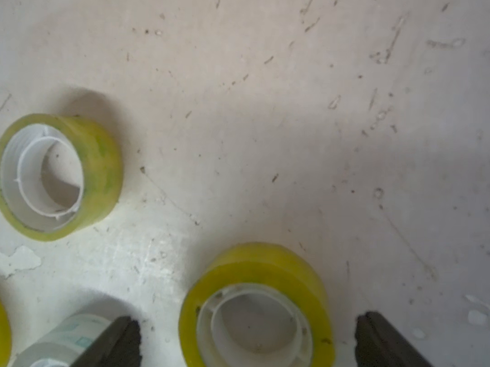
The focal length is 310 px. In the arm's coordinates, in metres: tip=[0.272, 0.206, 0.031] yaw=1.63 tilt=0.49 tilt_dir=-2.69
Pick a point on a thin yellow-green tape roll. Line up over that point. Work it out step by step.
Thin yellow-green tape roll: pixel (254, 326)
Spot straight below the gripper: (256, 303)
Offset right in the image ≈ -0.001 m
Offset up in the image ≈ -0.009 m
Image right, in the arm's axes = (cos(yaw), sin(yaw)) = (cos(1.63), sin(1.63)) = (-0.059, 0.998)
Image up, in the arm's axes = (-sin(yaw), cos(yaw)) = (-0.998, -0.059)
Move = offset right × image right + offset up × image up = -0.001 × (-0.059, 0.998) + (-0.009) × (-0.998, -0.059) = (0.009, 0.000) m
Goal = tip + move = (0.272, 0.206) + (0.009, 0.000) = (0.281, 0.206) m
Distance to move = √(0.009² + 0.000²) = 0.009 m
Already lined up (within 0.02 m)? 0.009 < 0.02, so yes
